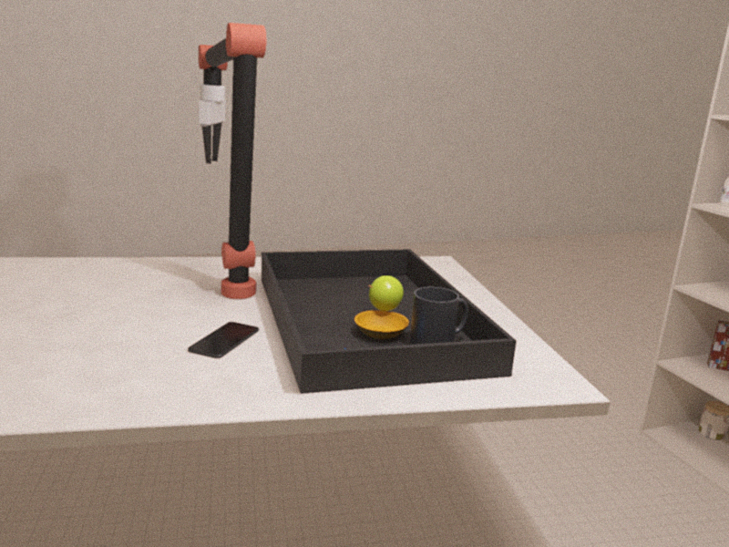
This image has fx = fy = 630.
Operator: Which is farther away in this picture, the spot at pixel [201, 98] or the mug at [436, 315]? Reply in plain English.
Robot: The spot at pixel [201, 98] is the more distant one.
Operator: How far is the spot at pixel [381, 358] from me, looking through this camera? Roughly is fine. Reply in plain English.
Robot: It's 1.1 metres away.
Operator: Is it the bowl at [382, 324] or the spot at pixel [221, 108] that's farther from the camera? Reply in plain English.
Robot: Farther: the spot at pixel [221, 108]
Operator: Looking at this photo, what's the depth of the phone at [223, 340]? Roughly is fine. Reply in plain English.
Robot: About 1.3 metres.
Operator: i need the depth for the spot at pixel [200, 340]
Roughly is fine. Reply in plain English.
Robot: 1.2 metres.
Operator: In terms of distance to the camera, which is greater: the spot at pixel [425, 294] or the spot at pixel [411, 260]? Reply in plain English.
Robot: The spot at pixel [411, 260] lies farther out.
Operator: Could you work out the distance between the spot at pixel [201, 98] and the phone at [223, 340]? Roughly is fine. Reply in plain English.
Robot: I'd say 0.8 metres.
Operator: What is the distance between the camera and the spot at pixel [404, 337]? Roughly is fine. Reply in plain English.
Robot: About 1.3 metres from the camera.
